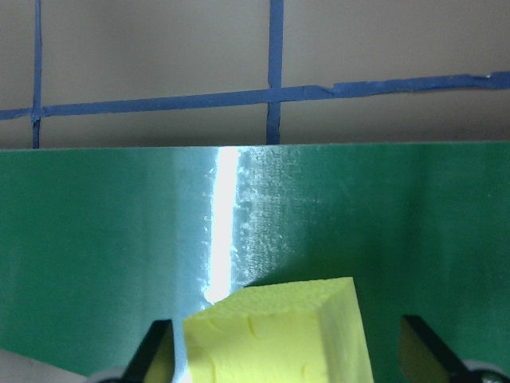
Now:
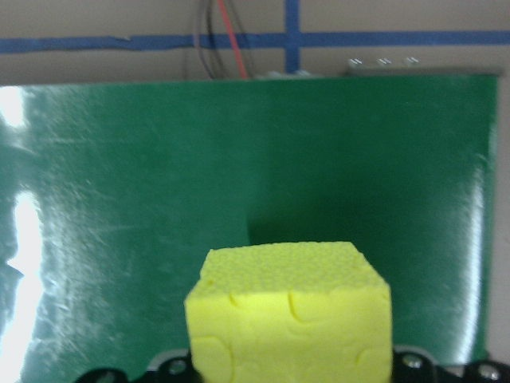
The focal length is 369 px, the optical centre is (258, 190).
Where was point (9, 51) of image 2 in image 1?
[351, 95]
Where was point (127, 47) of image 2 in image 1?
[486, 86]
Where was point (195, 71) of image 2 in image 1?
out of view
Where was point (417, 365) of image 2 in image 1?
on the gripper
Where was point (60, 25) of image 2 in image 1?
[408, 66]
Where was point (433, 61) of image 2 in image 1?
out of view
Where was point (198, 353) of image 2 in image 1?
moved
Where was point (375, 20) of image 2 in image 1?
out of view
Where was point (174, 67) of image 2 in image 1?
out of view
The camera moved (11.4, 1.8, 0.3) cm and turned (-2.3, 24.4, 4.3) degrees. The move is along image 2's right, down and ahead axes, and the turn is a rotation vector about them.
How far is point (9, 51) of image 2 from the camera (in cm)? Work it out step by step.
Match in image 1: (351, 95)
Lens distortion: small
Without the rotation = (351, 95) rotated by (2.3, -24.4, -4.3) degrees = (183, 79)
Parallax in x = 183 - 9 = 174 px
Pixels from centre = 183 - 258 = -75 px
Depth = (focal length × move right - pixels from centre × move ahead) / parallax = (369 × 11.4 - (-75) × 0.3) / 174 = (4206.6 - (-22.5)) / 174 = 4229.1 / 174 = 24.3 cm
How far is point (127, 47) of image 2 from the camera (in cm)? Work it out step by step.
Match in image 1: (486, 86)
Lens distortion: small
Without the rotation = (486, 86) rotated by (2.3, -24.4, -4.3) degrees = (299, 76)
Parallax in x = 299 - 127 = 172 px
Pixels from centre = 299 - 258 = 41 px
Depth = (focal length × move right - pixels from centre × move ahead) / parallax = (369 × 11.4 - 41 × 0.3) / 172 = (4206.6 - 12.3) / 172 = 4194.3 / 172 = 24.4 cm
